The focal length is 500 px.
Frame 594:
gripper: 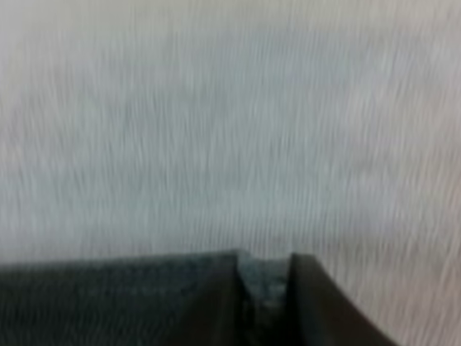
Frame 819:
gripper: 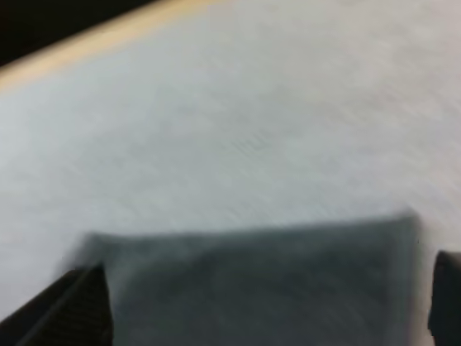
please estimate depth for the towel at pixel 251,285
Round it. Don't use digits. thirty-two centimetres
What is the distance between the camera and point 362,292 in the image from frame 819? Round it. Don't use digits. twenty-eight centimetres
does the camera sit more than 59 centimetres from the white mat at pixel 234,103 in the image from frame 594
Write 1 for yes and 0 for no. 0
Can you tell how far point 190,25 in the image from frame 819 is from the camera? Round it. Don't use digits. fifty-one centimetres
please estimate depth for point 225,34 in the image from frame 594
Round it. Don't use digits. twenty-eight centimetres
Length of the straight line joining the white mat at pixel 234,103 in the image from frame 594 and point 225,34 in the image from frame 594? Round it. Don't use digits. four centimetres
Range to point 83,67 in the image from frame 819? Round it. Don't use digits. fifty-seven centimetres
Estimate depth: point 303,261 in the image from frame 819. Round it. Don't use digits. thirty-one centimetres
